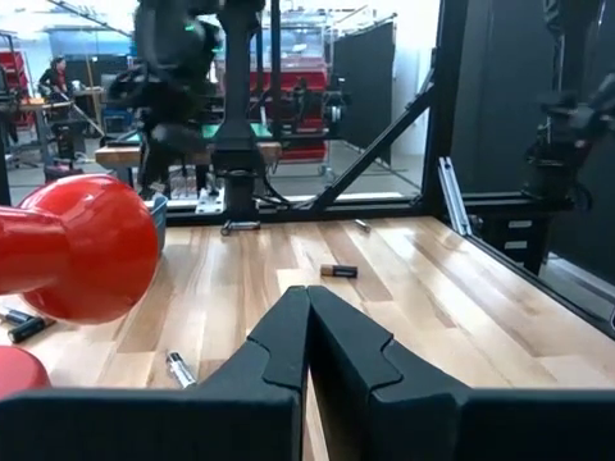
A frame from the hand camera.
how much to move the arm left or right and up or down so it lines up with the silver-and-black battery at (177, 369)
Left: 9.5 cm, down: 18.1 cm.
Measure the gap from the fingertips to the red desk lamp.
22.7 cm.
how much further does the gripper need to advance to be level with the silver-and-black battery at (177, 369)
20.5 cm.
